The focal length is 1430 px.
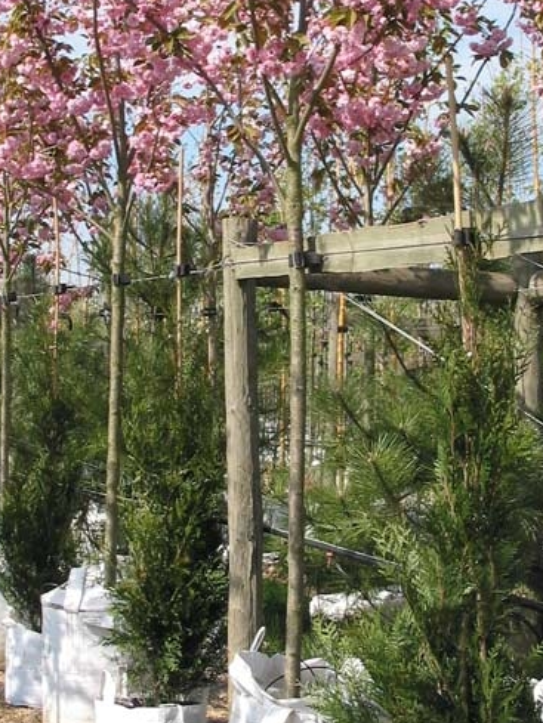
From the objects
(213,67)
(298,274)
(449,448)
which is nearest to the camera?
(449,448)

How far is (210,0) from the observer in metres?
5.47

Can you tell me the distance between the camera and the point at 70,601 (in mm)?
6107

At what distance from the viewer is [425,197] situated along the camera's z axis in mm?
7625

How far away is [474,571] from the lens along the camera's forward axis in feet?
11.8

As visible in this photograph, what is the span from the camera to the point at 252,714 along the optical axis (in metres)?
4.38

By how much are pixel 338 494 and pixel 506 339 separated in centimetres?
262

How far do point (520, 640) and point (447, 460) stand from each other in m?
0.89

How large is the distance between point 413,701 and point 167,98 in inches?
175

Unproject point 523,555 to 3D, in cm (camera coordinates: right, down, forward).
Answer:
(68, 52, 388)

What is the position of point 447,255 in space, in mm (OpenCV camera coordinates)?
(498, -302, 4027)

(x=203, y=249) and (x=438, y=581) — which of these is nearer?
(x=438, y=581)

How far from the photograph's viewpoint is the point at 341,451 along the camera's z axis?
6103 millimetres

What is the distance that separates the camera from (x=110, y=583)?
6159 millimetres

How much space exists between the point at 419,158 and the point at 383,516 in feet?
11.1

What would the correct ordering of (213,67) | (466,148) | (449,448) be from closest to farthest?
(449,448)
(213,67)
(466,148)

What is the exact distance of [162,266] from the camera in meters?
8.81

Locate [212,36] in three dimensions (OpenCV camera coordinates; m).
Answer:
(-0.24, -1.31, 5.70)

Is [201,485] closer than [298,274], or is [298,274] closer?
[298,274]

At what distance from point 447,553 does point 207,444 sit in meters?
2.39

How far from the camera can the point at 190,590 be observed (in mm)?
5582

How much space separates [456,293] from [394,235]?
0.35m

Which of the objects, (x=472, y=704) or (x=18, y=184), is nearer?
(x=472, y=704)
